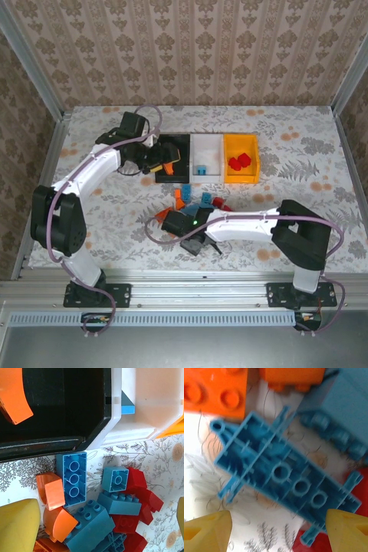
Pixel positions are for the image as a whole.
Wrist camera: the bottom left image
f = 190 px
Sideways adjustment for the blue brick at pixel <129, 407>? 2.6 cm right
Can you confirm the jaws are lined up with the white bin at pixel <157, 377> to within 5 cm? (Y/N) N
does the gripper need to shift left to line up with the black bin at pixel <64, 382>
(Y/N) Y
